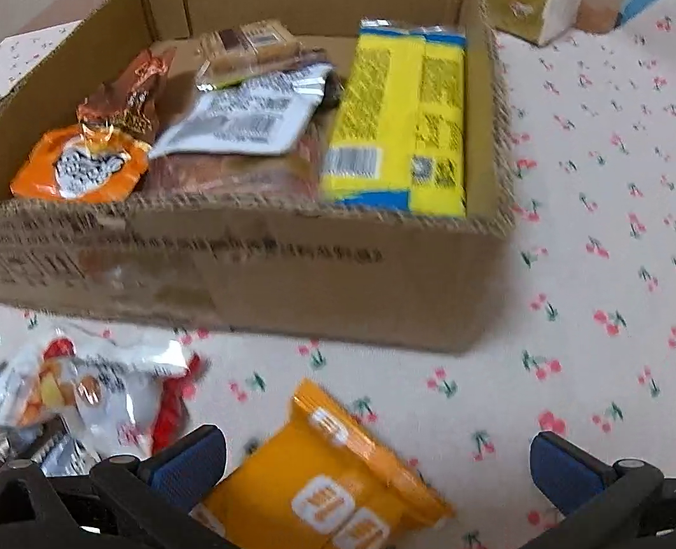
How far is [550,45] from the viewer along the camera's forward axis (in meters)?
0.337

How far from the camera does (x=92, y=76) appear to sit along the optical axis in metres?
0.266

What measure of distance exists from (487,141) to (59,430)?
0.198 meters

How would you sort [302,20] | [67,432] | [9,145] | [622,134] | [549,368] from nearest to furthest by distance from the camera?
[67,432], [549,368], [9,145], [622,134], [302,20]

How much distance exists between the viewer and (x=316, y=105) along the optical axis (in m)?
0.250

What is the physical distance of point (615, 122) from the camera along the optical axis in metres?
0.277

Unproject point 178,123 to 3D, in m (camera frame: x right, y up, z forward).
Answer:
(-0.085, 0.081, 0.234)

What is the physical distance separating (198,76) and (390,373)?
0.195 m

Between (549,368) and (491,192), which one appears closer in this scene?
(491,192)

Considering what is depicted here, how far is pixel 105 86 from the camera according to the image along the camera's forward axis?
9.51 inches

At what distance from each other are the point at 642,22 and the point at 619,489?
0.422 metres

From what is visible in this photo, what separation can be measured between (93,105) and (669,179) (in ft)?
1.145

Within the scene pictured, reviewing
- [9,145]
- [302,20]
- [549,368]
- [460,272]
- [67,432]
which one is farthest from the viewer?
[302,20]

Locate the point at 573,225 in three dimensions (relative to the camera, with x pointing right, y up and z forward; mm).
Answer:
(119, 27, 221)

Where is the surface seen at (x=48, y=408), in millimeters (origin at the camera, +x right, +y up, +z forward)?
(-118, -50, 159)

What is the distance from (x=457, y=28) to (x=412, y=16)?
38mm

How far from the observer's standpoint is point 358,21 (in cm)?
30.3

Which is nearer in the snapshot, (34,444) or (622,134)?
(34,444)

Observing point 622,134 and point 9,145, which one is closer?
point 9,145

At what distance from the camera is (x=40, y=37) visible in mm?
406

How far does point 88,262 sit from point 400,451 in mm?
134

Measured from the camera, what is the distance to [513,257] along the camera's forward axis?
209mm

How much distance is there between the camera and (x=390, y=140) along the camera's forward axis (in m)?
0.212
